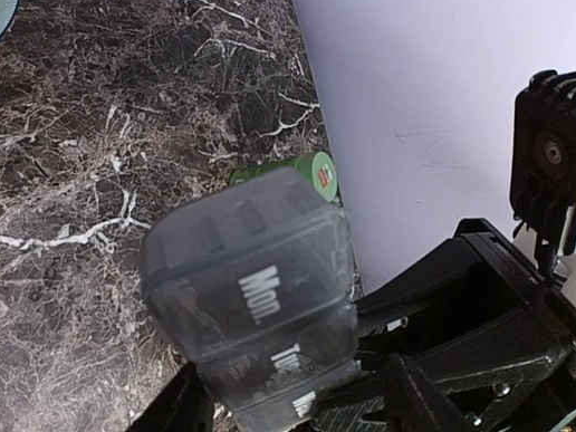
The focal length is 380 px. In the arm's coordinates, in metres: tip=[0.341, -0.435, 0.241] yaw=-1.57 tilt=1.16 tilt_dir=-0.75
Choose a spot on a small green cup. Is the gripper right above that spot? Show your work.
Small green cup: at (316, 166)
Spot straight below the gripper: (292, 376)
Offset right in the image: about 0.208 m
Offset up in the image: about 0.142 m
Image right, in the arm's axes = (cos(yaw), sin(yaw)) = (cos(-1.57), sin(-1.57)) = (0.001, -1.000)
Image up, in the arm's axes = (-sin(yaw), cos(yaw)) = (1.000, 0.001)
Move = offset right * image right + offset up * image up = 0.208 * (0.001, -1.000) + 0.142 * (1.000, 0.001) = (0.142, -0.208) m
Target = tip + move = (0.341, -0.435) + (0.142, -0.208) = (0.483, -0.643) m
Length of the move = sqrt(0.142^2 + (-0.208)^2) = 0.252 m
Lined up (within 0.02 m)? 0.252 >= 0.02, so no
